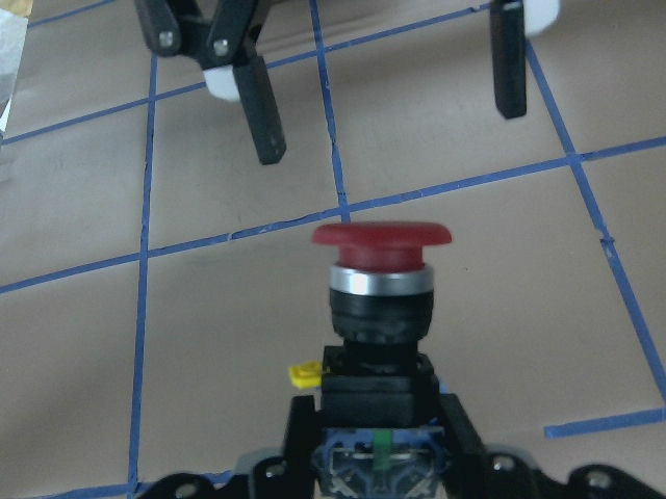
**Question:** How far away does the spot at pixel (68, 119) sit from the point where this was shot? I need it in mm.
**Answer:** 681

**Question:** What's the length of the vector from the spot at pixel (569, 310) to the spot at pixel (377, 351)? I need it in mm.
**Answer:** 364

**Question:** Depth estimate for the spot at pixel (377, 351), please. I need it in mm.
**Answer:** 129

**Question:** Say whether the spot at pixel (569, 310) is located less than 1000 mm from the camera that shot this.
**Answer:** yes

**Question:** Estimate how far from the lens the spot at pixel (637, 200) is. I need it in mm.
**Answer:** 459

